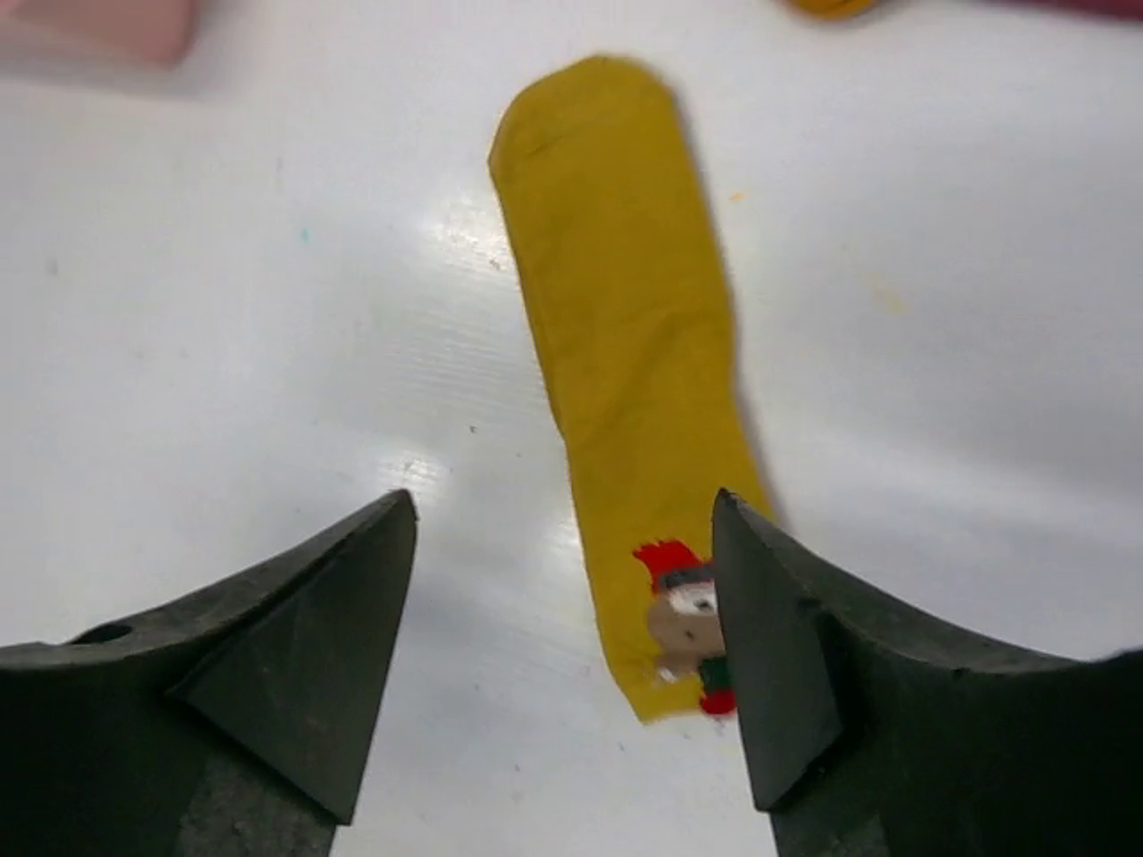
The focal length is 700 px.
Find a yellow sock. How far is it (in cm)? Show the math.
Position in the image: (625, 340)
Edge pixels: (551, 409), (735, 365)
Apparent size = √((735 - 551)² + (409 - 365)²) = 189 px
Actual size ≈ 7.9 cm
Distance = focal length × actual size / apparent size = 700 × 7.9 / 189 = 29.3 cm
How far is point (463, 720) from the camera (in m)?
0.338
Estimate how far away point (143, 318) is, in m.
0.369
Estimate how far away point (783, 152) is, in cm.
26.4
